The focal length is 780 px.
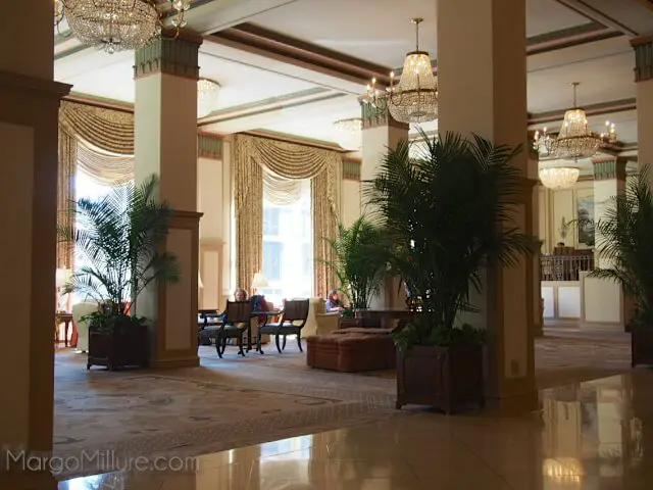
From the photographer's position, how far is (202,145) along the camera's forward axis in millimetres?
18125

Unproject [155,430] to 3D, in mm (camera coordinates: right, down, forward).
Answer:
(-1340, 1453, 6133)

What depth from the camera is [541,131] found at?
18.0 metres

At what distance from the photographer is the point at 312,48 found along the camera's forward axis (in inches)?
504

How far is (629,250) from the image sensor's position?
34.4ft

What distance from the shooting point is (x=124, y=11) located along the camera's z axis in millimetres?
8062

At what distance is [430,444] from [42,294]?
282 cm

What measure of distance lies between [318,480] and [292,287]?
53.0 ft

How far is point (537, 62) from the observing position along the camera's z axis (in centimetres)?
1298

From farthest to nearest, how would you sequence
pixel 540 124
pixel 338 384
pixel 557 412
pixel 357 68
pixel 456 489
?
1. pixel 540 124
2. pixel 357 68
3. pixel 338 384
4. pixel 557 412
5. pixel 456 489

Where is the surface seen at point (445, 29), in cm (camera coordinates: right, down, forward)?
(118, -213, 773)

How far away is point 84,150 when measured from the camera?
52.2 ft

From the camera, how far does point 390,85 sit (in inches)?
549

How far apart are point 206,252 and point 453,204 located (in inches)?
458

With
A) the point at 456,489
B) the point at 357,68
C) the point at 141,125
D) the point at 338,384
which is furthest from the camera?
the point at 357,68

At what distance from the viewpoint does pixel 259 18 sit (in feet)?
37.5

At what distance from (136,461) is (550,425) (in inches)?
128

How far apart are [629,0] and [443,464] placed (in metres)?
7.53

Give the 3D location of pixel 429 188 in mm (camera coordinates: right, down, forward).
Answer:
(914, -505, 6973)

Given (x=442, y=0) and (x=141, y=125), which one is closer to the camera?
(x=442, y=0)

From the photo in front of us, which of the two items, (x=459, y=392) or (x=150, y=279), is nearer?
(x=459, y=392)

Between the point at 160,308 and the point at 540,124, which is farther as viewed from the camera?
the point at 540,124

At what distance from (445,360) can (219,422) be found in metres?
2.02
